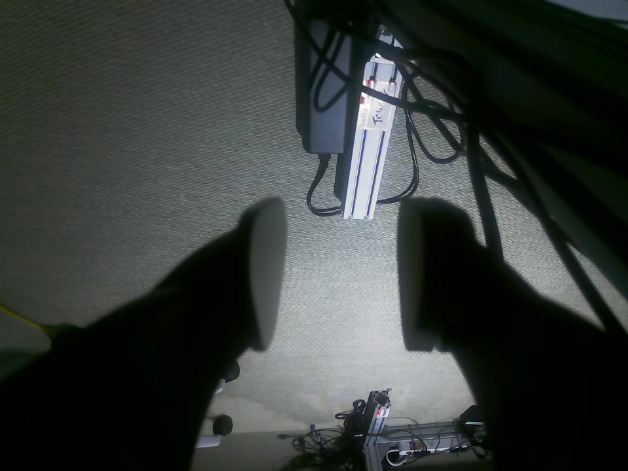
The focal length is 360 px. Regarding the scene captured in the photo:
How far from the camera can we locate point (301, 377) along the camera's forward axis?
1.130 m

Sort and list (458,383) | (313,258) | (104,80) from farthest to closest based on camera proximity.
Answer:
(458,383), (313,258), (104,80)

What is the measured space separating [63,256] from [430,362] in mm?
1012

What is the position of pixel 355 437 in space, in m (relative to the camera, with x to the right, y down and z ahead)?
(0.159, 0.763, 1.322)

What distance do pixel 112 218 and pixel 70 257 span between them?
0.156m

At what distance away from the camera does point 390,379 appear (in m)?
1.151

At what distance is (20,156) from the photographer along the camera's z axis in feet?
2.189

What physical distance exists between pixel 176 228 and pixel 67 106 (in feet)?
0.882

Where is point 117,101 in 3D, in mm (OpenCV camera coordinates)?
(-312, -216, 607)

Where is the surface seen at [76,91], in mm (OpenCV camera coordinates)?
(-370, -226, 600)

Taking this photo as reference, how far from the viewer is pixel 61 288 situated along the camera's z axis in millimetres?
869

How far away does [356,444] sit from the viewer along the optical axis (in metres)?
1.330

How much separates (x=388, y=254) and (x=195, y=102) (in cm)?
49.7

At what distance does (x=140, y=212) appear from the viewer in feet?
2.420

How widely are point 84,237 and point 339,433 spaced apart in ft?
3.693

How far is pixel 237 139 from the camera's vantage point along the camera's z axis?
0.642 metres

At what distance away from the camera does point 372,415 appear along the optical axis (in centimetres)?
125.0

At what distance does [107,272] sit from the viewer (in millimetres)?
838

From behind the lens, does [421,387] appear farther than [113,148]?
Yes

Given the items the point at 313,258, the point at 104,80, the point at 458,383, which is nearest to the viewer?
the point at 104,80

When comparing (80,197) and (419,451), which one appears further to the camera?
(419,451)

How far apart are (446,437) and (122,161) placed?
1.510 meters
